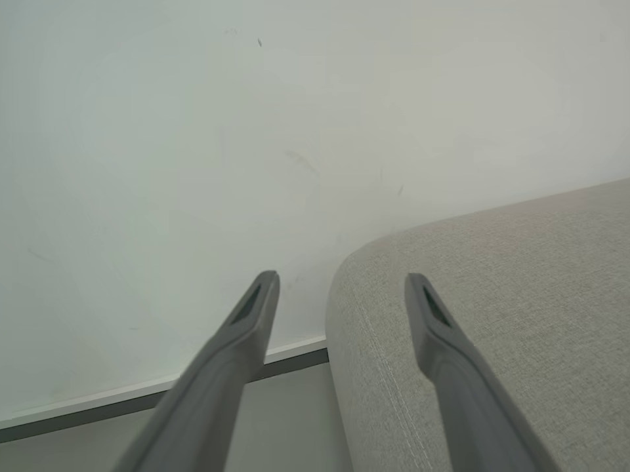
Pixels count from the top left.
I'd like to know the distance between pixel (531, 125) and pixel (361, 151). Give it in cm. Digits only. 31
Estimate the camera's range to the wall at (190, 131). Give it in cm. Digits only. 48
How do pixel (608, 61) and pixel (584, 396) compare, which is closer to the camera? pixel (584, 396)
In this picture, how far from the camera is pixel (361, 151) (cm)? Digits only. 52
